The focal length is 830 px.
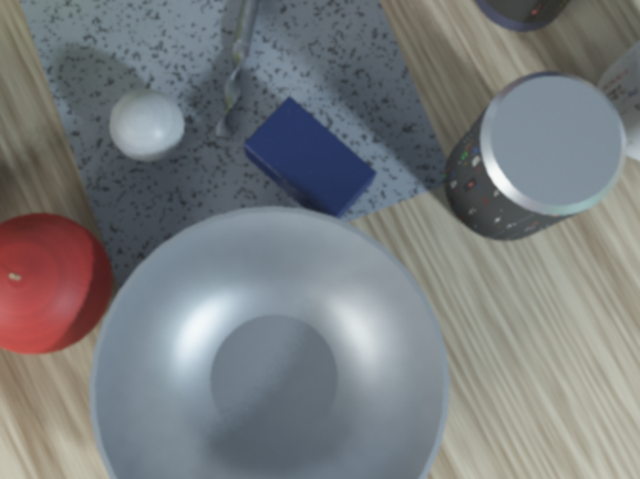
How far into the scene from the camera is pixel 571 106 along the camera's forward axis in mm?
407

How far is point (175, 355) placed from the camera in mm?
480

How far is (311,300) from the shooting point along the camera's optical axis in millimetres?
493

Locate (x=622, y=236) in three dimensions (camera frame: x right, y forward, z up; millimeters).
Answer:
(188, 512, 2)

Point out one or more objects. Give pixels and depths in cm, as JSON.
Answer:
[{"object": "block", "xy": [308, 161], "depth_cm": 47.6}, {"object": "ball", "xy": [146, 124], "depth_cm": 46.8}]

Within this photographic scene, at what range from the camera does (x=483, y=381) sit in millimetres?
498

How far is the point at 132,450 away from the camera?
0.44 metres

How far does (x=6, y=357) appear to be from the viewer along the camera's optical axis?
1.610ft

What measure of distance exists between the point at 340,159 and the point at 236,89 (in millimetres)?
85

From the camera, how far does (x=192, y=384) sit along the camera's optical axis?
486 millimetres

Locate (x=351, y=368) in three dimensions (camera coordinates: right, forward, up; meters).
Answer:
(0.019, 0.490, -0.075)

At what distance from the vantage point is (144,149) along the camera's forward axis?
47.4 cm
